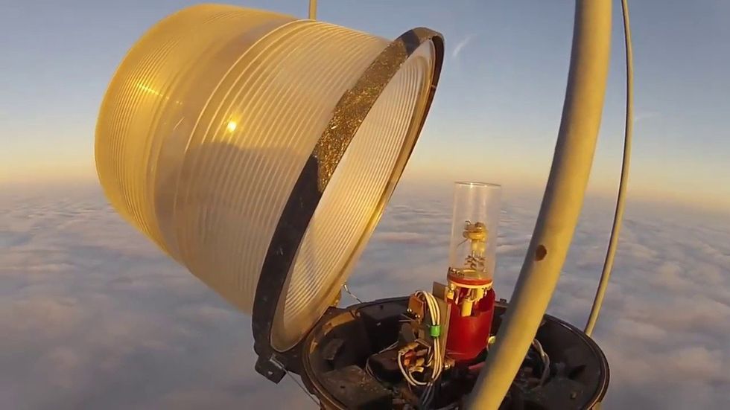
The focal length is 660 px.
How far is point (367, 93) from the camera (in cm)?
61.8
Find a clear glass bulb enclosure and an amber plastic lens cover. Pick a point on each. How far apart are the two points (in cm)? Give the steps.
Clear glass bulb enclosure: at (474, 230), depth ~ 82.5 cm
Amber plastic lens cover: at (262, 147), depth ~ 64.3 cm
Difference across the image ~ 25.2 cm
Depth difference = 82.5 - 64.3 = 18.2 cm
Straight-line distance = sqrt(difference across the image**2 + depth difference**2) = sqrt(25.2**2 + 18.2**2) = 31.1 cm
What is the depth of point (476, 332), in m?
0.802
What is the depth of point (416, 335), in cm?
82.0
